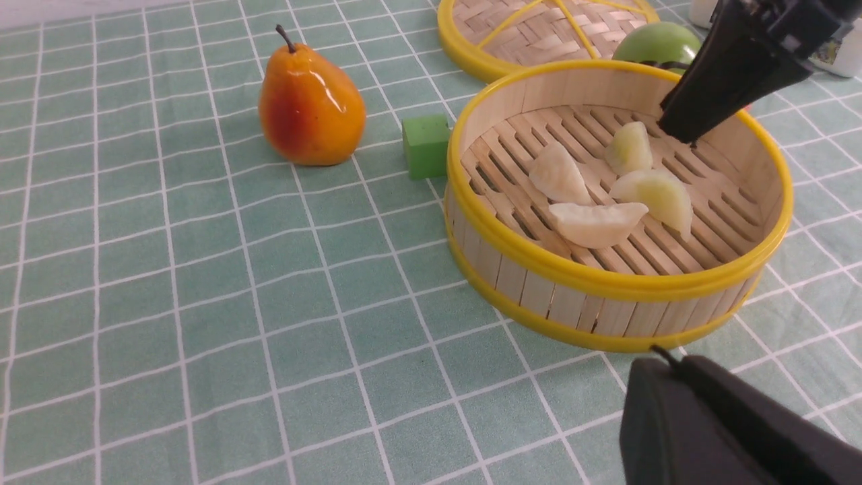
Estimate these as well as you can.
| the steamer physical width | 21.2 centimetres. |
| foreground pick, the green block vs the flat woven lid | The green block. |
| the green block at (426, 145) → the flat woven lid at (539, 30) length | 21.0 centimetres. |
